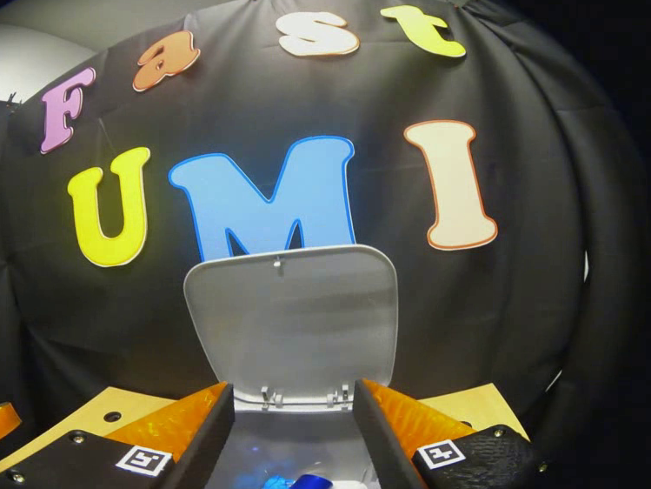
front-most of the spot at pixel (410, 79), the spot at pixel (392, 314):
the spot at pixel (392, 314)
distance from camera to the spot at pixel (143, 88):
47.5 cm
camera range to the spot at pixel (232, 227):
50.0 cm
